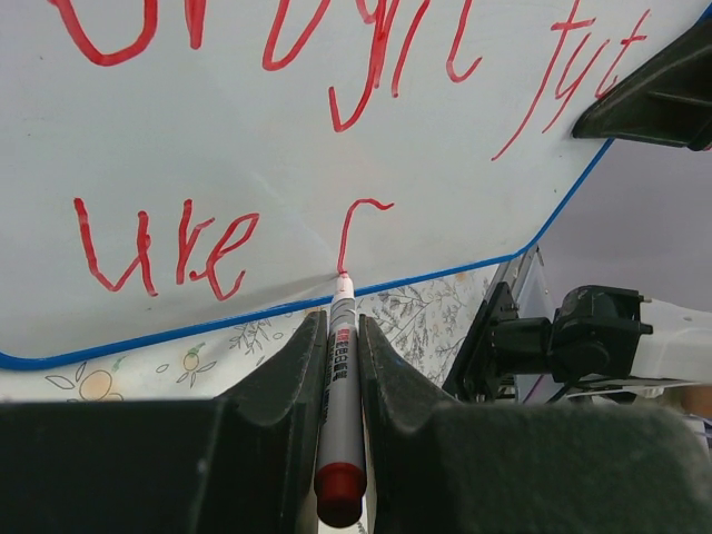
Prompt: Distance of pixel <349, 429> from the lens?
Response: approximately 91 millimetres

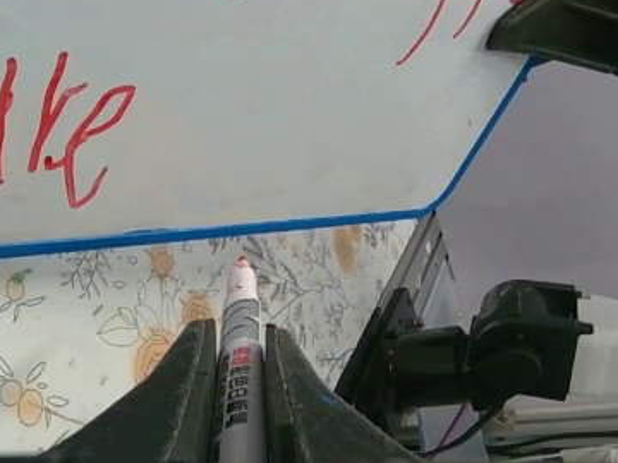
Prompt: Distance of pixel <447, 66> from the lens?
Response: approximately 296 millimetres

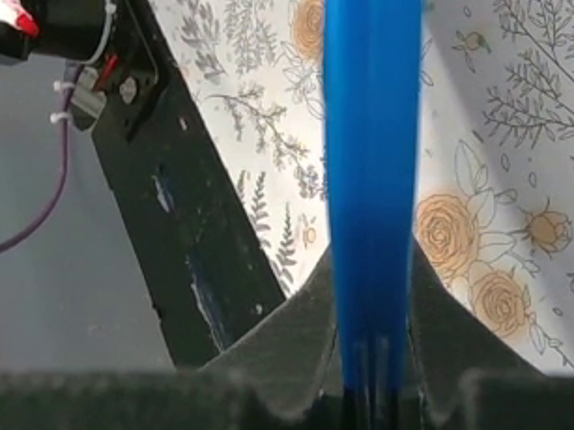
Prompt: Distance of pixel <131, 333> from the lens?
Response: approximately 555 millimetres

